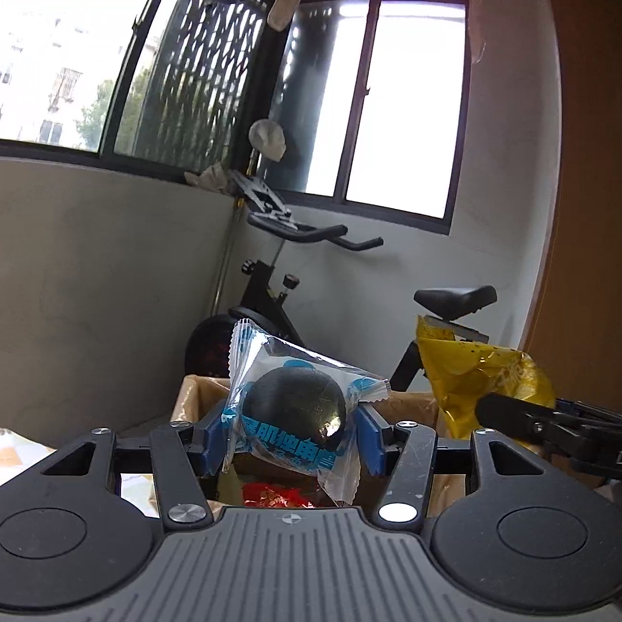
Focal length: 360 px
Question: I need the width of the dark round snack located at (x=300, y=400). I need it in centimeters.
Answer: It measures about 3.8 cm.

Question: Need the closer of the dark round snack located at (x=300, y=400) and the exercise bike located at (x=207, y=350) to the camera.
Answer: Should be the dark round snack.

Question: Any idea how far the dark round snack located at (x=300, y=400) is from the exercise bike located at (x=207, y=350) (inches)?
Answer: About 49.7 in, straight-line.

